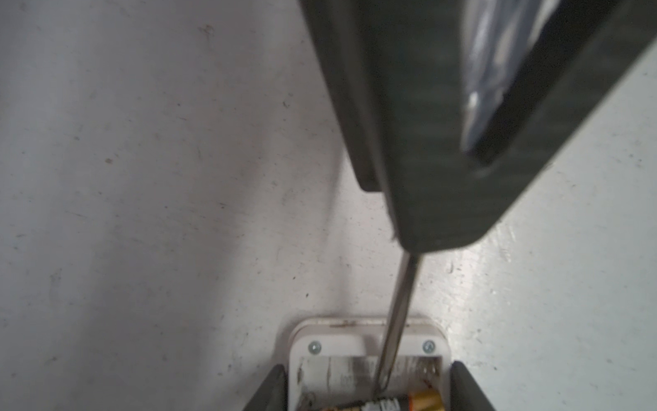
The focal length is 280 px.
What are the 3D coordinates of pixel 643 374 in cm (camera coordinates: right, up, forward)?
(11.8, -5.9, 8.8)

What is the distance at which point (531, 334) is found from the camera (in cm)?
9.3

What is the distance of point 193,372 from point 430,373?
81 millimetres

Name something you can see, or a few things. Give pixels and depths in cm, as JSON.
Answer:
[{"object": "remote", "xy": [340, 346], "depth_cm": 8.9}]

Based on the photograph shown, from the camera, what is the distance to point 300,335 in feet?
0.30

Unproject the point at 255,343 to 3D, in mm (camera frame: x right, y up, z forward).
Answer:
(-25, -46, 100)

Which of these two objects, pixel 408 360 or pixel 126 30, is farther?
pixel 126 30

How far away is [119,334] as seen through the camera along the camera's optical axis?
0.10m

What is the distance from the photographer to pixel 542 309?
0.307 feet

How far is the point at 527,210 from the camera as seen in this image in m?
0.10

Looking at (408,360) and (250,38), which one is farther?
(250,38)

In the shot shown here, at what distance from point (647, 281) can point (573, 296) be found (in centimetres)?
3.0

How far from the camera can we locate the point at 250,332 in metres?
0.10

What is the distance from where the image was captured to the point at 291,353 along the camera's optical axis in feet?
0.29

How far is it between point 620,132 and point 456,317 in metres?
0.09

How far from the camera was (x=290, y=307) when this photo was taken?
0.328 ft

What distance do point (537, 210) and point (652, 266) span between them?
49mm
